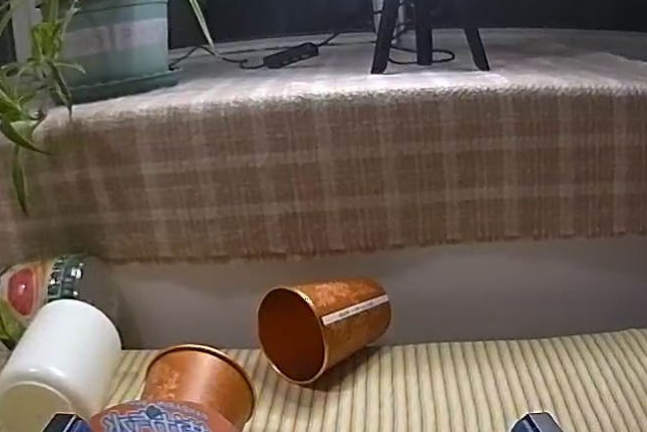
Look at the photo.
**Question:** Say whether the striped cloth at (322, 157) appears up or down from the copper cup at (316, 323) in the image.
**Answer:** up

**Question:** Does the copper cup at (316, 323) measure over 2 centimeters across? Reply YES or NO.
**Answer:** YES

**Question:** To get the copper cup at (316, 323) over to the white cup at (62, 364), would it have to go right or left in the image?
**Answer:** left

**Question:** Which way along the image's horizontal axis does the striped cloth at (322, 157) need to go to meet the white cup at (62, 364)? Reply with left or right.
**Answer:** left

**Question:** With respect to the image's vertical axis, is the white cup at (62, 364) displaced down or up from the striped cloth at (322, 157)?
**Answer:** down

